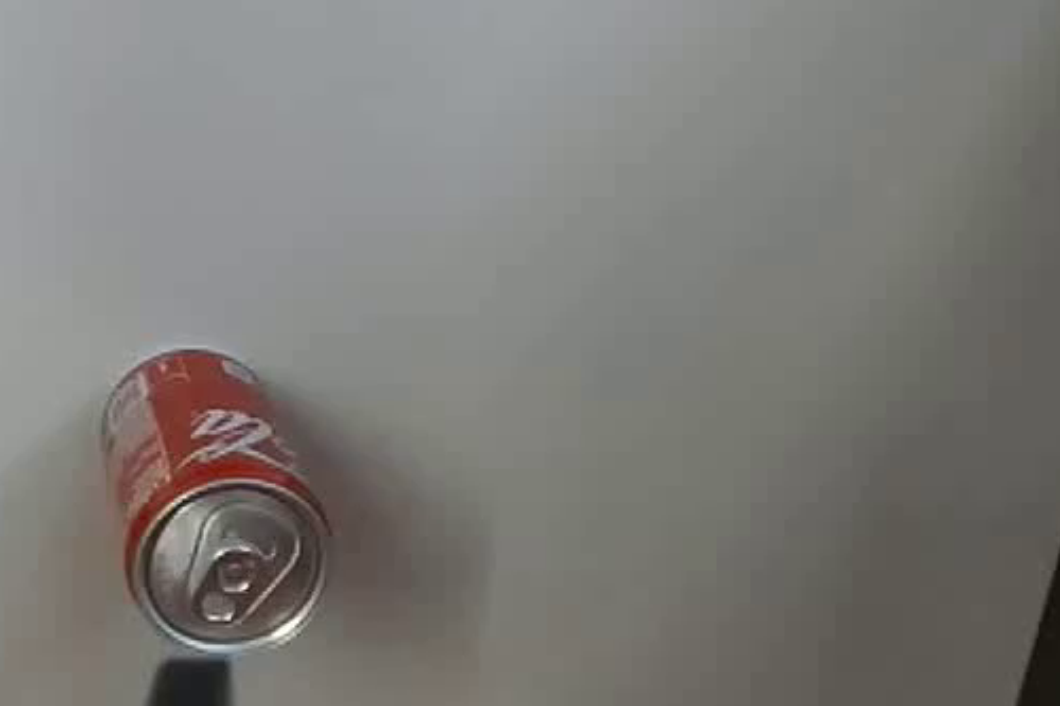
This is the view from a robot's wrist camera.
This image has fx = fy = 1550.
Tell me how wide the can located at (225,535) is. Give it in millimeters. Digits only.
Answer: 50
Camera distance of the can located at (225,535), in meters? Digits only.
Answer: 0.409
